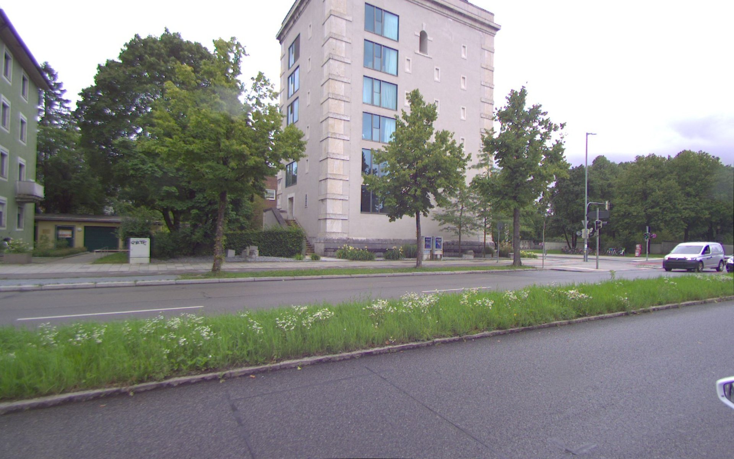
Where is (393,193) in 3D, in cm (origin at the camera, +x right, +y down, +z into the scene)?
(123, -190, 1919)

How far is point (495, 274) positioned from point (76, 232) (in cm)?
3481

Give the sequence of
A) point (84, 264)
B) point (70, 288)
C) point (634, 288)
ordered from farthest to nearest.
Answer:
point (84, 264) → point (70, 288) → point (634, 288)

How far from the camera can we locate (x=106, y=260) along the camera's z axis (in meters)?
17.5

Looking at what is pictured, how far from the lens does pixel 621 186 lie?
56.4 m

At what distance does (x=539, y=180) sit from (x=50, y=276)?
78.0 ft

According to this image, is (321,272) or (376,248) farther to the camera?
(376,248)

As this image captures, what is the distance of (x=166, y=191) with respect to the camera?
18858 mm

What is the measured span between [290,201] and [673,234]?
66.4 metres

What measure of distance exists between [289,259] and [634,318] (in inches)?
681

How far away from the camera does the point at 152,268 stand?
1559cm

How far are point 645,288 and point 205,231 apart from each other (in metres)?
19.0

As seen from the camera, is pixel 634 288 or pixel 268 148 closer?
pixel 634 288

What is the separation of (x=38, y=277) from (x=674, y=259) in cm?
3201

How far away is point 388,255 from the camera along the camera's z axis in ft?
86.8

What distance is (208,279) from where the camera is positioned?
45.4 feet

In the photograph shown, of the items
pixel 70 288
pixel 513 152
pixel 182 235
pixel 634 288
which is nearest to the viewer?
pixel 634 288

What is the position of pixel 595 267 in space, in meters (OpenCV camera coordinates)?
(13.89, 2.06, 23.18)

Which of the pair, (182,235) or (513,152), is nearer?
(182,235)

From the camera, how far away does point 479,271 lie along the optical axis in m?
19.2

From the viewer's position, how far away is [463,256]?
1150 inches

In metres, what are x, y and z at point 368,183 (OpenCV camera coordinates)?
(-0.07, -2.27, 18.39)

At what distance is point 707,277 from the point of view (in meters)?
11.1
